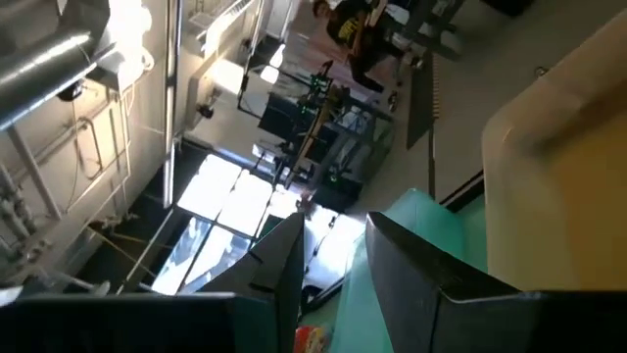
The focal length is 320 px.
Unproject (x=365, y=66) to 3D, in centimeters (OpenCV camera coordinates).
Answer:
(60.9, -122.6, 357.9)

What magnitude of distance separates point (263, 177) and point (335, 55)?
199.8 centimetres

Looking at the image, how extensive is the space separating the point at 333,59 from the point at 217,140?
2.01 m

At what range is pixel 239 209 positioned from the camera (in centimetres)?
459.7

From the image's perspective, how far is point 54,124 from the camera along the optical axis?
2627 millimetres

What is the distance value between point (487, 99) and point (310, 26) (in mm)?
2261

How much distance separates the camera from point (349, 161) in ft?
12.47

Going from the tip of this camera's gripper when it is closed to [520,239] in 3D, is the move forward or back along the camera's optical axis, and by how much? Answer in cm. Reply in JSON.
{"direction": "forward", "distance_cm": 12.7}

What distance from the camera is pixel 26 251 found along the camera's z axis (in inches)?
101.01

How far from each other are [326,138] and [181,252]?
2411mm

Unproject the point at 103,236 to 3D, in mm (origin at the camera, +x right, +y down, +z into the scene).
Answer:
(-2624, 766, 4013)

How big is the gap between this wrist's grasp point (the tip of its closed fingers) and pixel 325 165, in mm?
3681

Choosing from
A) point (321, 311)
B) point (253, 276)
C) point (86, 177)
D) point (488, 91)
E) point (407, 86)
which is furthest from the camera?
point (407, 86)

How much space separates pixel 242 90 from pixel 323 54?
136.6cm

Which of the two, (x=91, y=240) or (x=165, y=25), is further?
(x=91, y=240)

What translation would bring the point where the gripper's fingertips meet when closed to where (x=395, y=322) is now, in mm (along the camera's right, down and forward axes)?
(11, 20, -26)

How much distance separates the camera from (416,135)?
9.940 ft

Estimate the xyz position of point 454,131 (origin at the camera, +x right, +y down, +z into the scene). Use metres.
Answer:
(1.068, -0.330, 2.393)

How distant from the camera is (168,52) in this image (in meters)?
3.25

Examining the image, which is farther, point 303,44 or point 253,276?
point 303,44

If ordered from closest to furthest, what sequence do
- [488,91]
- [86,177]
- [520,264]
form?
1. [520,264]
2. [488,91]
3. [86,177]

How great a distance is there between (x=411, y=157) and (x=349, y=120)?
45.22 inches

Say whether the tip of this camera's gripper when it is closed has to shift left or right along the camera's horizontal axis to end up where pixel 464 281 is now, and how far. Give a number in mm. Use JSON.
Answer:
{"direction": "right", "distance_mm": 20}

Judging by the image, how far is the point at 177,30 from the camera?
3139mm

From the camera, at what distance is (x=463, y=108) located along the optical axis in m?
2.40

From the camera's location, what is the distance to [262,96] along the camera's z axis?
14.502 feet

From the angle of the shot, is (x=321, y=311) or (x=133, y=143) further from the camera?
(x=133, y=143)
